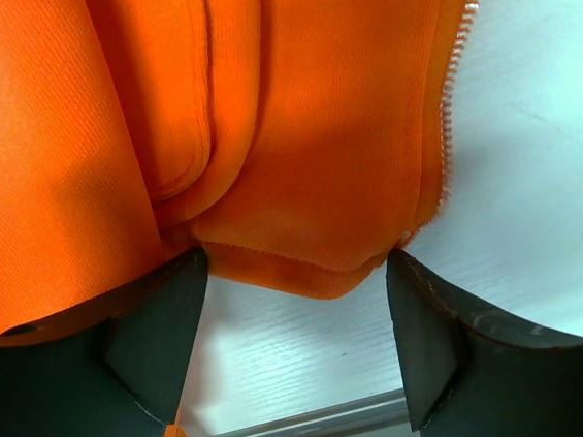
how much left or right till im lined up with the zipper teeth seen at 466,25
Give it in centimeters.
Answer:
4.7 cm right
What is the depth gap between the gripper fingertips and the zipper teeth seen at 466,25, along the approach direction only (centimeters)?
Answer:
2.4 cm
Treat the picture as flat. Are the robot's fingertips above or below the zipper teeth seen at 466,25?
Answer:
below
